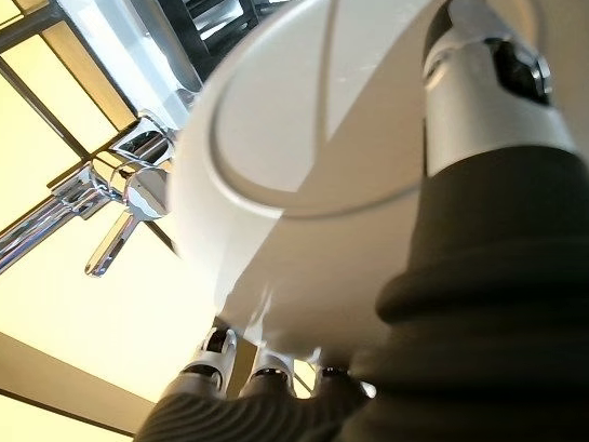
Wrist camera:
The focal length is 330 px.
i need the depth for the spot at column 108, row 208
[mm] The camera is 318 mm from the spot at column 108, row 208.
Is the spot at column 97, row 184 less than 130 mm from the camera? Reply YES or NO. NO.
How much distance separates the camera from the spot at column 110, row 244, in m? 0.274 m, roughly.
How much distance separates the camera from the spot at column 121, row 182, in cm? I'd estimate 31.1 cm.
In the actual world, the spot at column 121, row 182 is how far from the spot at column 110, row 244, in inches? 2.6 in
